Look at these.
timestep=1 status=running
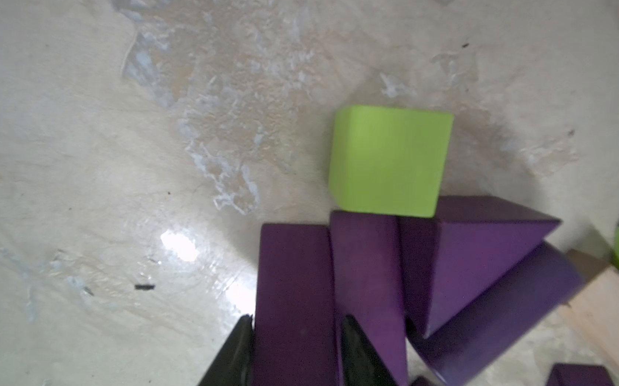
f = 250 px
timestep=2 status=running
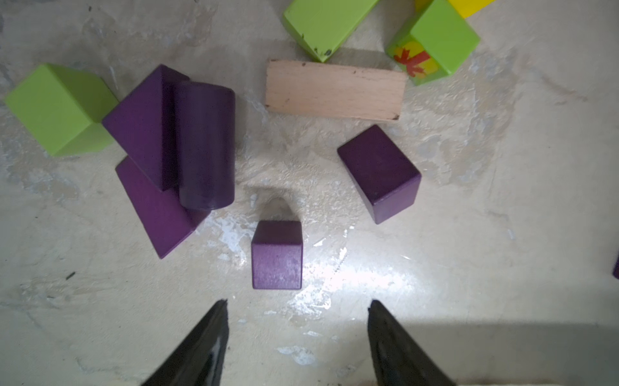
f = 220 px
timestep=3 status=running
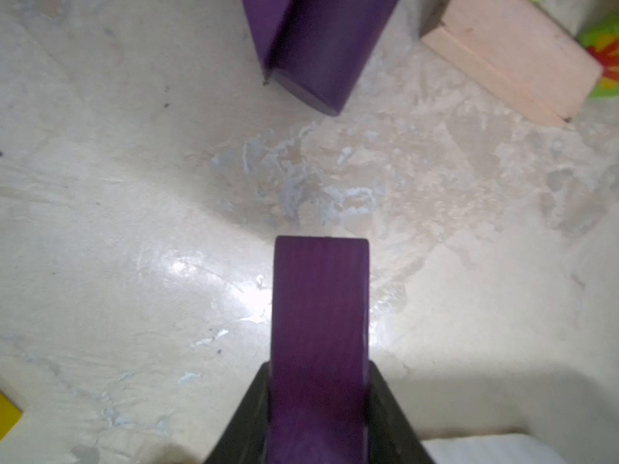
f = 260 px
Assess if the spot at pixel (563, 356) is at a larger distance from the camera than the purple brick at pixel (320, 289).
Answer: Yes
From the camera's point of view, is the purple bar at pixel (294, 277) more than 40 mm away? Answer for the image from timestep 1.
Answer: Yes
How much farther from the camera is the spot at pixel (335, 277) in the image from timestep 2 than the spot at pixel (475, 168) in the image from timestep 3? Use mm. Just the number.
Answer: 33
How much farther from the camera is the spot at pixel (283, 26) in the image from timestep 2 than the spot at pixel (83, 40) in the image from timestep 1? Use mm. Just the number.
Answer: 33
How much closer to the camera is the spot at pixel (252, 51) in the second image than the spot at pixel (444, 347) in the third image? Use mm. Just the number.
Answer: 40
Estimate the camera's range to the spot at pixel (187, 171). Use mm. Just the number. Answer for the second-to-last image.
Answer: 110
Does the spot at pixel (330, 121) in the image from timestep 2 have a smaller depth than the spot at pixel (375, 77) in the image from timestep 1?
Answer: No
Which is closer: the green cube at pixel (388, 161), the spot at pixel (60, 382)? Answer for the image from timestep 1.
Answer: green cube at pixel (388, 161)
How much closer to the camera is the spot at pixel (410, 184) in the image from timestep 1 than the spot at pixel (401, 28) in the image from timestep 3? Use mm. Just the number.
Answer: 28
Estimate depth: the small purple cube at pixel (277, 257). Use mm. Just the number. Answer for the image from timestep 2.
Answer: 122
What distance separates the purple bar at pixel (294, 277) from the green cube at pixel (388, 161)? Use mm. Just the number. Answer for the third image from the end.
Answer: 53
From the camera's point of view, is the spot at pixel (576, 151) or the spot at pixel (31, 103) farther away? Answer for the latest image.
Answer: spot at pixel (576, 151)
